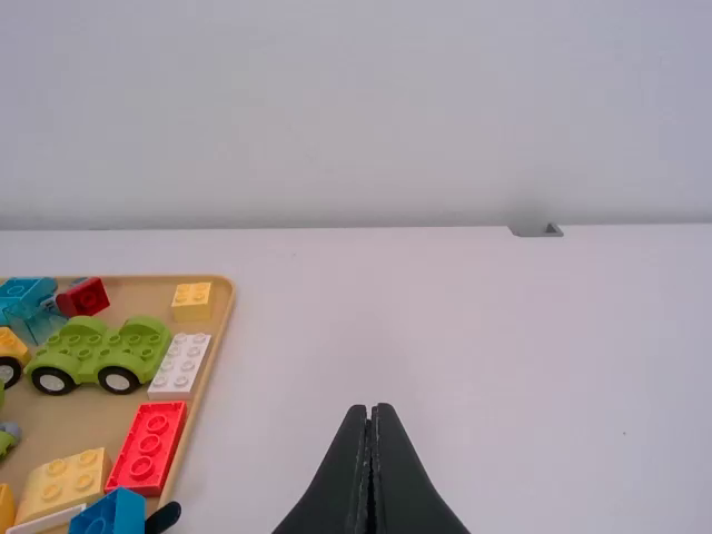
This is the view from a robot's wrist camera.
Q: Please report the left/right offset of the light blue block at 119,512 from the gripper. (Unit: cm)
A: Should be 12.8 cm left.
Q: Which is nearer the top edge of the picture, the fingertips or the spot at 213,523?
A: The fingertips are closer to the top edge than the spot at 213,523.
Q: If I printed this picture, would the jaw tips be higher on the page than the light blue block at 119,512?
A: Yes.
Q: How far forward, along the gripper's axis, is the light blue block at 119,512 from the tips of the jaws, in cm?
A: About 7.5 cm, forward only.
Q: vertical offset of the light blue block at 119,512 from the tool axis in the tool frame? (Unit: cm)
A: It's 13.7 cm down in the gripper's frame.
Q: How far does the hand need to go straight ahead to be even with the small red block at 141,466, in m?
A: Approx. 0.122 m.
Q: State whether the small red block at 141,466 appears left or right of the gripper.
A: The small red block at 141,466? left.
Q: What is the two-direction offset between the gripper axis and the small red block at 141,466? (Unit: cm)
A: It's 14.3 cm left and 16.0 cm down in the gripper's frame.
